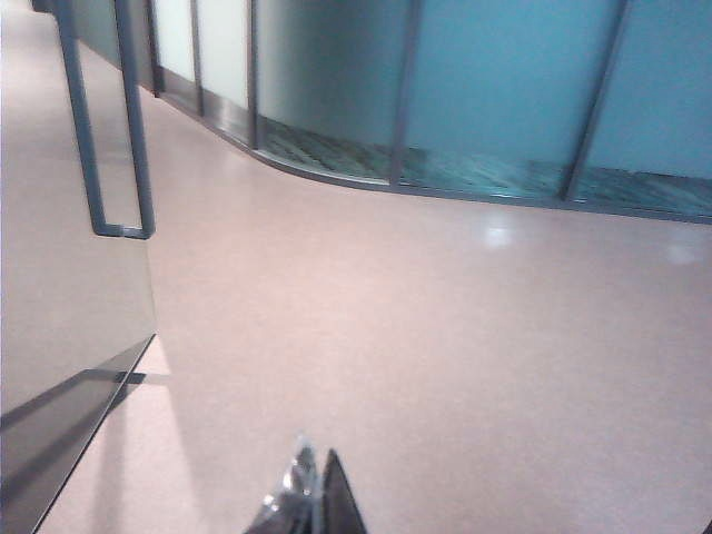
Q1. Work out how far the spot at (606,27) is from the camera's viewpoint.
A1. 2.21 meters.

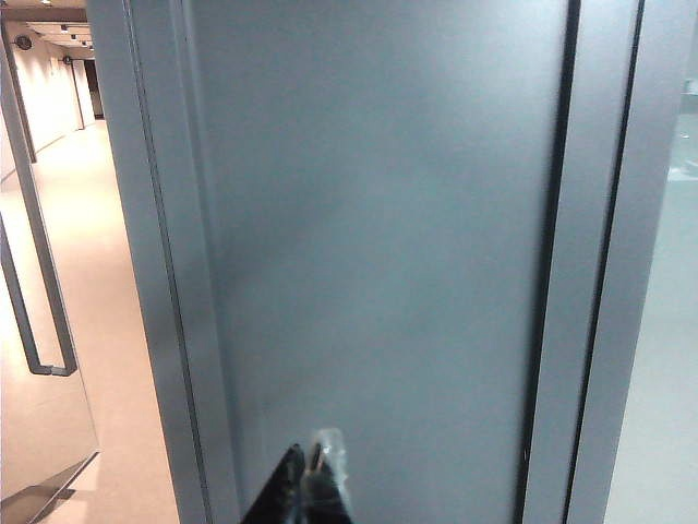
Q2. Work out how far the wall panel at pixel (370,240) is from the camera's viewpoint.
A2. 0.30 meters.

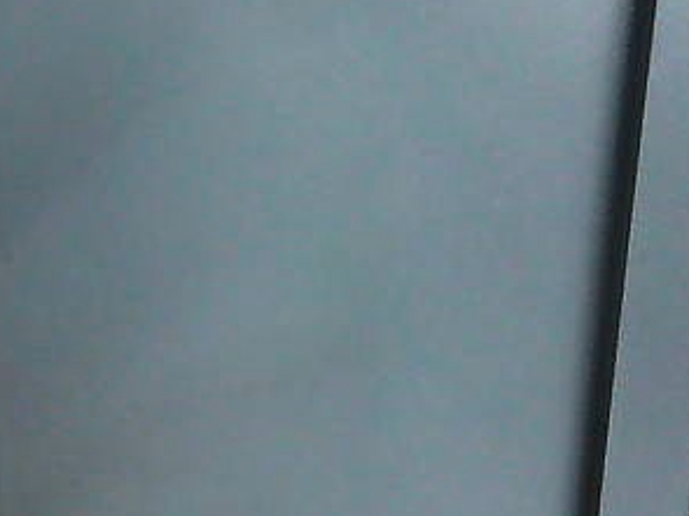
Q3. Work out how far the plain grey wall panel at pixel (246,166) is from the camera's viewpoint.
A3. 0.30 meters.

